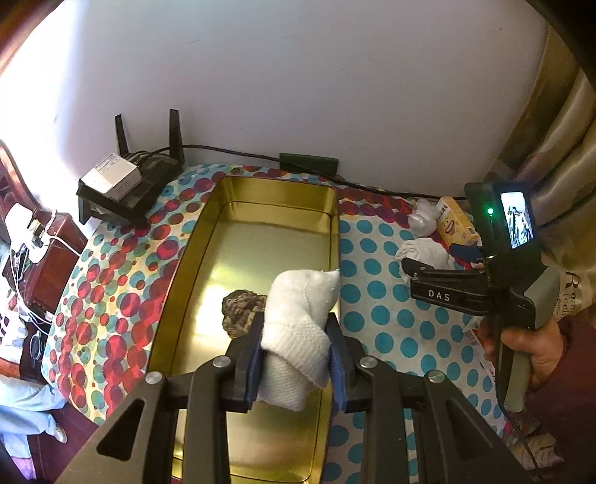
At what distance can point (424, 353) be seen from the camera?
0.719 ft

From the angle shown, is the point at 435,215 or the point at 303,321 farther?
the point at 435,215

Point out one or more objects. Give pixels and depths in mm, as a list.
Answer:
- gold tin (238, 208): 309 mm
- folded white cloth (298, 336): 94 mm
- mottled knit ball (242, 308): 183 mm

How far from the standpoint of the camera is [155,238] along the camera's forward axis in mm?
280

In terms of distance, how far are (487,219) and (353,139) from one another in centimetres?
26.0

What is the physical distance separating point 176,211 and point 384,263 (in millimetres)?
308

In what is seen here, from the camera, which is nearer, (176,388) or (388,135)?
(176,388)

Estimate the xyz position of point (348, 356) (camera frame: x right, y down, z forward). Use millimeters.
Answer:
(22, 40, 84)

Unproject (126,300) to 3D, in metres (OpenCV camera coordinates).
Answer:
(-0.211, 0.054, 0.227)

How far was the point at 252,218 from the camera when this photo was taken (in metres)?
0.302

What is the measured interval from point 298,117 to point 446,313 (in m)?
0.352

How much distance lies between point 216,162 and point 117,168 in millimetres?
182

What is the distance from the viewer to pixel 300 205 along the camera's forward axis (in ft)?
1.013

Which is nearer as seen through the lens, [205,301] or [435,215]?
[205,301]

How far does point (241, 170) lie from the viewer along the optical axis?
1.177 feet

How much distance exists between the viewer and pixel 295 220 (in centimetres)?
30.5

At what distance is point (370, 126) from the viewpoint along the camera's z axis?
0.967ft

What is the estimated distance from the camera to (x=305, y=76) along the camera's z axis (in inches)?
9.63
